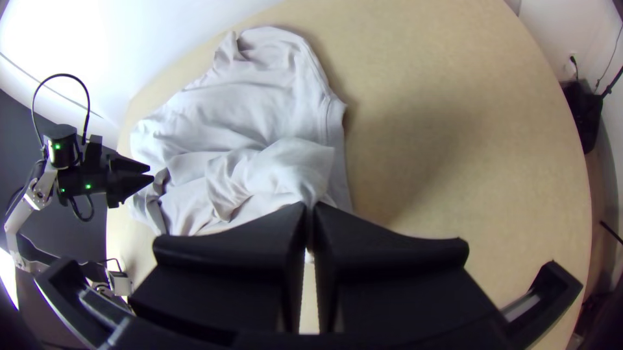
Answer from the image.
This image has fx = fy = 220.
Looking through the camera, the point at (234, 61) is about 382 mm away.
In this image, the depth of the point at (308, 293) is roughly 212 mm.
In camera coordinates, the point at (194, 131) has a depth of 387 mm.
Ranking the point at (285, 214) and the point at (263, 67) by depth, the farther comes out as the point at (263, 67).
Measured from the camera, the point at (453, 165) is 196 mm away.
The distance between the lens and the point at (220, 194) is 270 mm.
